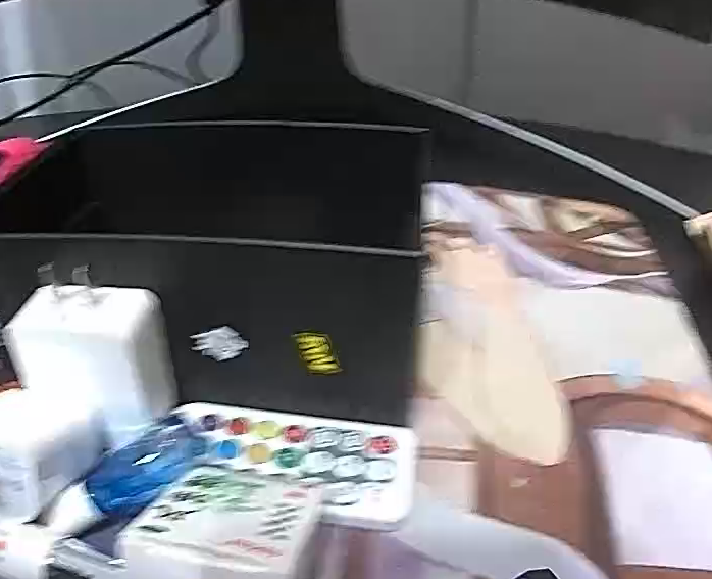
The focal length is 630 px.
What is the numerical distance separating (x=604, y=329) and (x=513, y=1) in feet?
1.18

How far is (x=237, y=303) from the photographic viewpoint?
0.628ft

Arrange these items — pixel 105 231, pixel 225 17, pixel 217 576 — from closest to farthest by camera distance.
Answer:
pixel 217 576
pixel 105 231
pixel 225 17

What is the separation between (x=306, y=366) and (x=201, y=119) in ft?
1.28

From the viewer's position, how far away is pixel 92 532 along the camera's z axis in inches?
6.44

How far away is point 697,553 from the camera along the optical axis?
174mm

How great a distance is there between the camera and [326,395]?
20.7cm

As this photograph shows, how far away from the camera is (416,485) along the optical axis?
0.20 meters

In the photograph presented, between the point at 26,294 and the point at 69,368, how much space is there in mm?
39

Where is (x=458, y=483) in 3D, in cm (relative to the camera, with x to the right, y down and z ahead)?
(3.5, 6.3, 19.8)

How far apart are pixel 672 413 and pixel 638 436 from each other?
2.6cm

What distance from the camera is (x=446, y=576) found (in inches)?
6.60

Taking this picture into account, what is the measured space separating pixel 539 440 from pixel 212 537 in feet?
0.43

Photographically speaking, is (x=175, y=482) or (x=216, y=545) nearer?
(x=216, y=545)

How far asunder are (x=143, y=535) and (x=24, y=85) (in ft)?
2.16

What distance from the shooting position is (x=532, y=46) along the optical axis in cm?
53.1

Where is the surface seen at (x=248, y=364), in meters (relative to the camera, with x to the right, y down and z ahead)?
(-0.035, 0.024, 0.203)

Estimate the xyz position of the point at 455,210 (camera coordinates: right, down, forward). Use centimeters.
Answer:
(6.0, -4.8, 37.3)

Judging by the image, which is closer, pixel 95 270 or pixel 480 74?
pixel 95 270

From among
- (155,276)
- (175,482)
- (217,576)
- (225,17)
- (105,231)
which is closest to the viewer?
(217,576)

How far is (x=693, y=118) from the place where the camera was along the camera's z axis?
22.02 inches

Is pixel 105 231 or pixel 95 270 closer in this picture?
pixel 95 270

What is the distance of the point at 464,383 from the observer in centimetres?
24.1
